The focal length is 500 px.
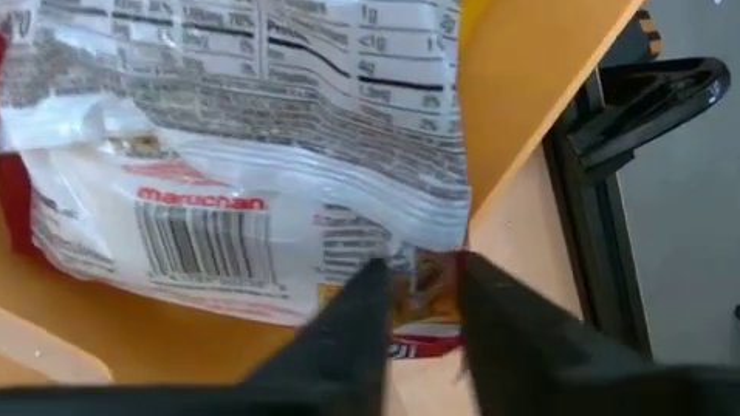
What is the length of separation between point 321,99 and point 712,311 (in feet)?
5.55

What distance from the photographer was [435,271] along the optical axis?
0.11m

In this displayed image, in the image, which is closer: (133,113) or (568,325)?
(568,325)

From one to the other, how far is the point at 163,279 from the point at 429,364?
148 millimetres

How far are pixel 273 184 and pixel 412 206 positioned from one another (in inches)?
1.18

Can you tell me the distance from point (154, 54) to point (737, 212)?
168.3 centimetres

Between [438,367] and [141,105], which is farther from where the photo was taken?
[438,367]

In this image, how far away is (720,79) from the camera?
202 mm

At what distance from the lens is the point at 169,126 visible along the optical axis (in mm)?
110

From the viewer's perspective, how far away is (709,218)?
1376mm

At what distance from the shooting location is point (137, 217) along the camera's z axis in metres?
0.12

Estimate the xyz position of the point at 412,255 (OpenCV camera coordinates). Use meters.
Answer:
(0.009, 0.010, 0.107)

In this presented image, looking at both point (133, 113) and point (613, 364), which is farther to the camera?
point (133, 113)

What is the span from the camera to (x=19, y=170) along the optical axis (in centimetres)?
12.1

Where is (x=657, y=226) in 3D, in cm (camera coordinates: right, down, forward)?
(75.7, 4.9, 132.5)

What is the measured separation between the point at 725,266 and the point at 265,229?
1679 millimetres

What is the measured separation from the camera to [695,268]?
1394mm

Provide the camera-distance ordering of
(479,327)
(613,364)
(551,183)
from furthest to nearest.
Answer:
(551,183), (479,327), (613,364)

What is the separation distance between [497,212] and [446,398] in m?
0.09

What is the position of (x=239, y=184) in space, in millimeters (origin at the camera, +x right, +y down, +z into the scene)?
(-28, -5, 109)

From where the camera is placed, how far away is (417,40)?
0.10 m

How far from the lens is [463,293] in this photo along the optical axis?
0.10m

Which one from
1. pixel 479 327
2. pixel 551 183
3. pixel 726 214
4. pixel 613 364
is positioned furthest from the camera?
pixel 726 214
